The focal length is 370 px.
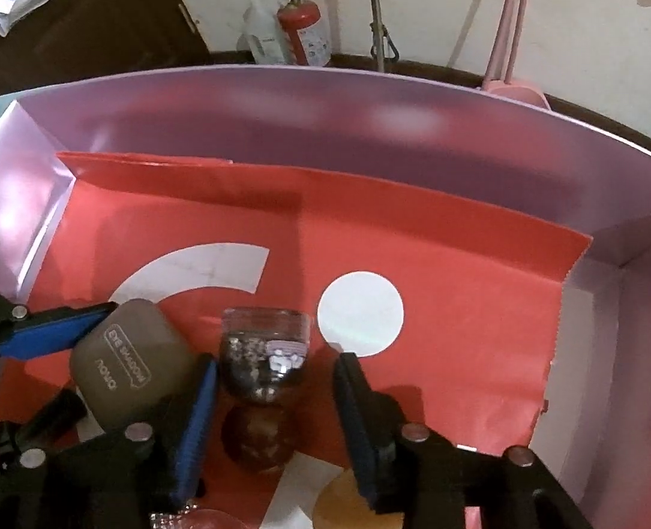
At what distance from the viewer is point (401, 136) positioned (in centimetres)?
10.7

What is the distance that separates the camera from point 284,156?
0.131m

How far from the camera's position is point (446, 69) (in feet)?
3.316

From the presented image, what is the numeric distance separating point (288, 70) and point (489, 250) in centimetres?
9.2

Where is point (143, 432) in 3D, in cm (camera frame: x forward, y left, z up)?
(7.1, 4.1, -4.0)

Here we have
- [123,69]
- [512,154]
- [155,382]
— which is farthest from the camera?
[123,69]

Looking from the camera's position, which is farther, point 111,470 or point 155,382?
point 155,382

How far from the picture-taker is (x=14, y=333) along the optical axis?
10.1 centimetres

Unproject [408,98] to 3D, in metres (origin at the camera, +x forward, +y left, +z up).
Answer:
(0.093, -0.024, 0.046)

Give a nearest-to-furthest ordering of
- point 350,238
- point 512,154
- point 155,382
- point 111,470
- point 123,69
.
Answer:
point 111,470 < point 512,154 < point 155,382 < point 350,238 < point 123,69

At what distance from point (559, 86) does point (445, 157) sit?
1.166 m

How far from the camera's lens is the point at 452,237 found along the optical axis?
0.129 meters

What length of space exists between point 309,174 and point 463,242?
61mm

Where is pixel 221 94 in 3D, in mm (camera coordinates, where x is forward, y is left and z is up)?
(110, 33, 57)

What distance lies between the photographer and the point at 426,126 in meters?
0.099

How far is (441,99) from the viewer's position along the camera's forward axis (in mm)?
89

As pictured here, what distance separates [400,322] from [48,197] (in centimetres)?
20.6

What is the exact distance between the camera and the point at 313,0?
0.906 meters

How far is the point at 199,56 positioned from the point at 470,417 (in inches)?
57.40

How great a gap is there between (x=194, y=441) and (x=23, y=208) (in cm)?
17.9

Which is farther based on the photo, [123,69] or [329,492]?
[123,69]

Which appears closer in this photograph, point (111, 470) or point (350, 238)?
point (111, 470)

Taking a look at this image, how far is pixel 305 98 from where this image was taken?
10.4cm
